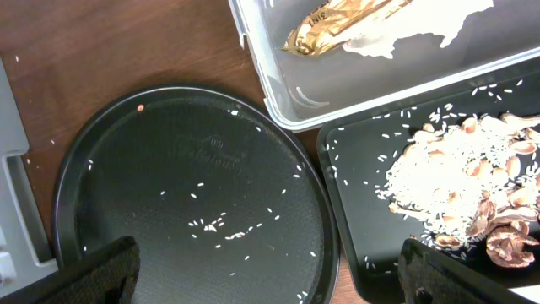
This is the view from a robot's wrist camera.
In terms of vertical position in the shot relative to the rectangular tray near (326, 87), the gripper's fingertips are further down.
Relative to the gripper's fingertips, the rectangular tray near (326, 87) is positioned 61 mm right, 13 mm up and 220 mm forward.
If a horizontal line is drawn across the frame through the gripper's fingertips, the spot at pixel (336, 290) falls below it.
